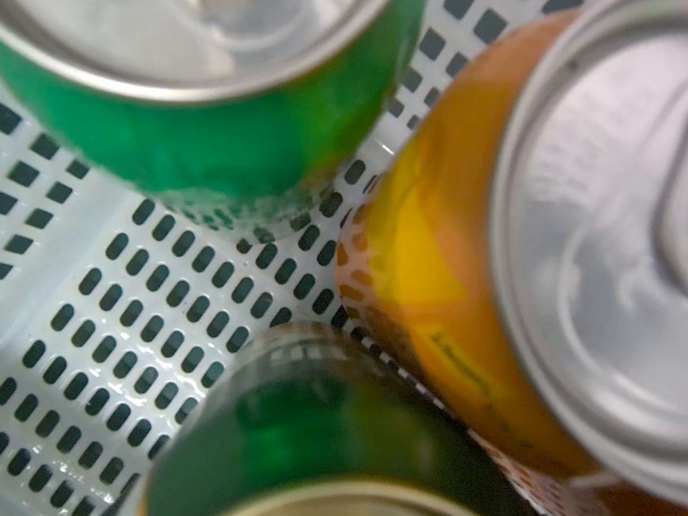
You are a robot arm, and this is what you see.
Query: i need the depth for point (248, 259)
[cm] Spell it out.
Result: Fifteen centimetres.
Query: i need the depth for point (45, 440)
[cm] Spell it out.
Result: Thirteen centimetres.
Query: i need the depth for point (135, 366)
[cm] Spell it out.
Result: Fourteen centimetres.
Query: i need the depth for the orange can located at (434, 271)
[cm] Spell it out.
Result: Five centimetres.
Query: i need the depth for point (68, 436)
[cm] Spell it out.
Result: Thirteen centimetres.
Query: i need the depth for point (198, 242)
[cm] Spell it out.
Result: Fifteen centimetres.
